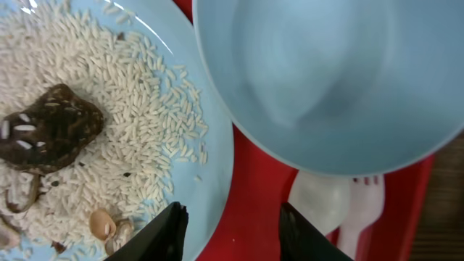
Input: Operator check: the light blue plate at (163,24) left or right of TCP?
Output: left
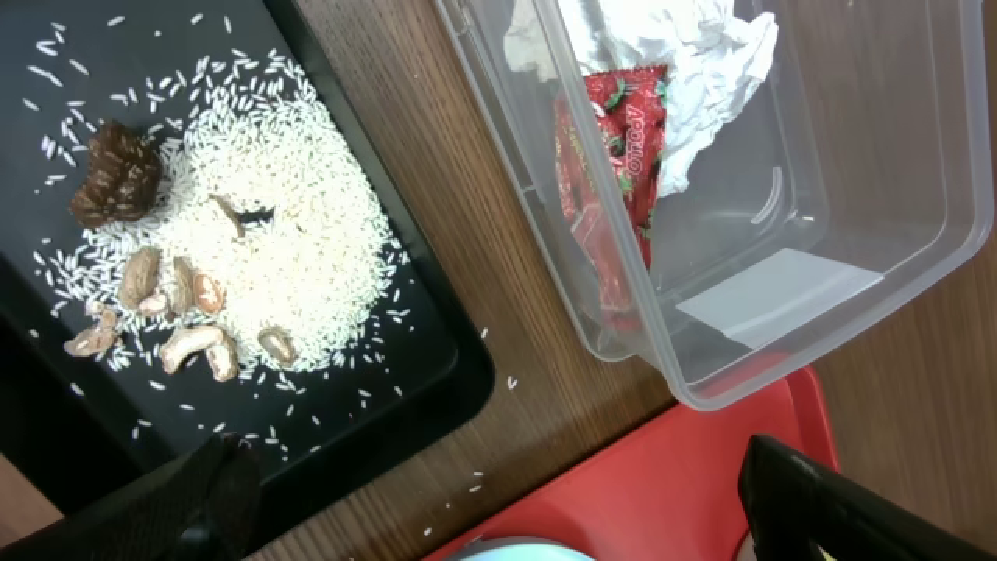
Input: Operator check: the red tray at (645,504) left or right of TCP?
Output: right
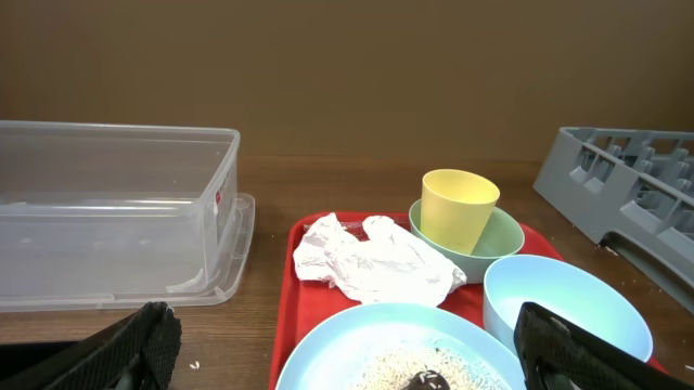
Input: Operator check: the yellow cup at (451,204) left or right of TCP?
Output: right
